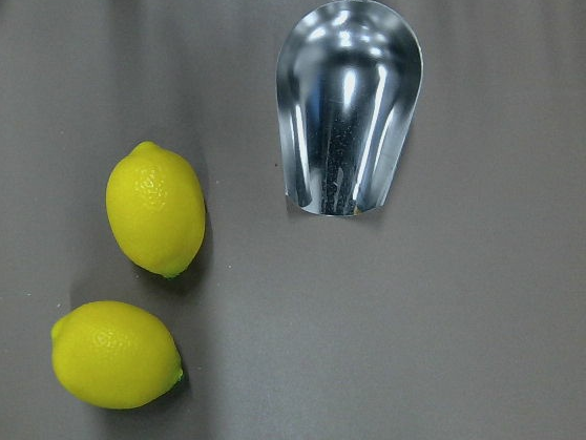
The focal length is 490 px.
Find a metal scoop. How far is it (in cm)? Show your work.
Pixel: (350, 125)
Endpoints: (276, 76), (421, 76)
Apparent size = 421 − 276 = 145 px
Actual size ≈ 9.6 cm
Distance from the camera = focal length × actual size / apparent size = 490 × 9.6 / 145 = 32.4 cm
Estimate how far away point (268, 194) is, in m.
0.37
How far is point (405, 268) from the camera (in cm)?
36.0
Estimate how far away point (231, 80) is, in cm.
36.9
